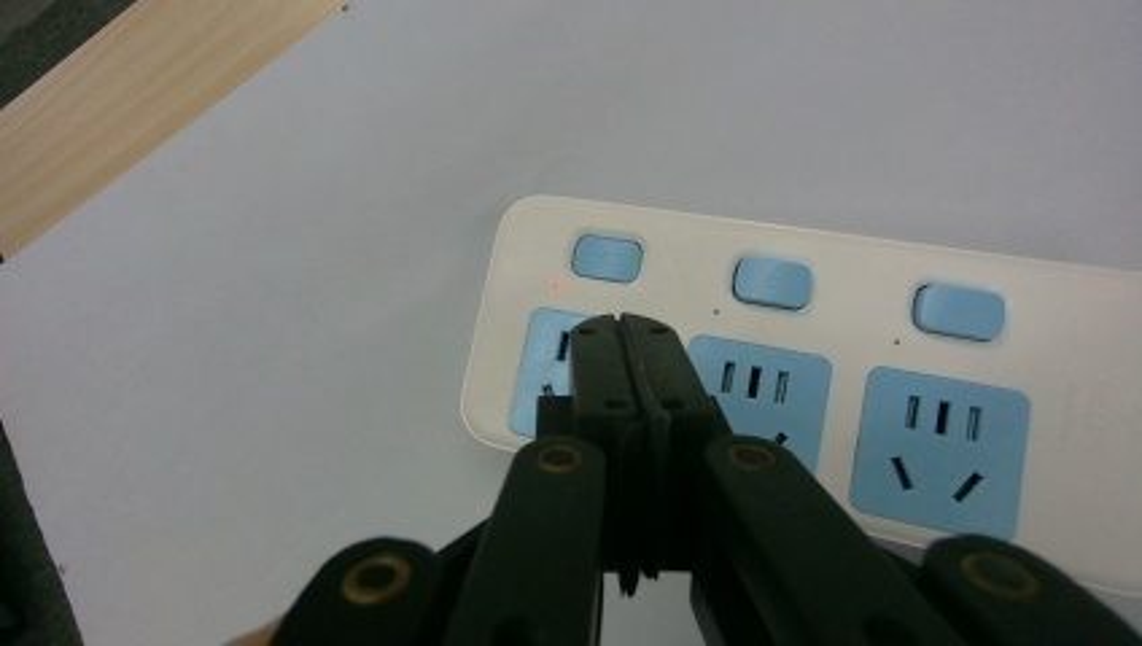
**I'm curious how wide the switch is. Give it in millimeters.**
12 mm

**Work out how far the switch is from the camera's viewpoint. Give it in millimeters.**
155 mm

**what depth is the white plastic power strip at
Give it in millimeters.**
139 mm

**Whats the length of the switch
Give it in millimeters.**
19 mm

